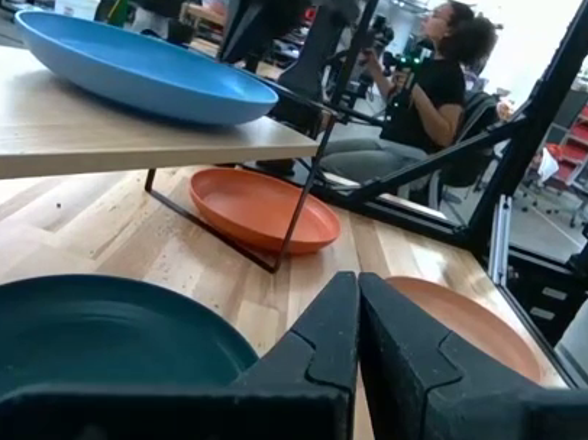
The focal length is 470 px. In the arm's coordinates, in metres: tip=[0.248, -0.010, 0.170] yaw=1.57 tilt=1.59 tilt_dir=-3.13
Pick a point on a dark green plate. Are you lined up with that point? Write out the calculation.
Dark green plate: pixel (65, 329)
Where the gripper would land if lowered vertically: below the picture
Gap right in the picture ≈ -0.126 m
Gap up in the picture ≈ 0.160 m
Picture right, in the arm's axes = (cos(yaw), sin(yaw)) = (cos(1.57), sin(1.57)) = (0.001, 1.000)
Picture up, in the arm's axes = (-sin(yaw), cos(yaw)) = (-1.000, 0.001)
Move = gap right × picture right + gap up × picture up = -0.126 × (0.001, 1.000) + 0.160 × (-1.000, 0.001) = (-0.160, -0.126) m
Target = tip + move = (0.248, -0.010) + (-0.160, -0.126) = (0.088, -0.136) m
Distance to move = √((-0.160)² + (-0.126)²) = 0.204 m
Lined up (within 0.02 m)? 0.204 ≥ 0.02, so no
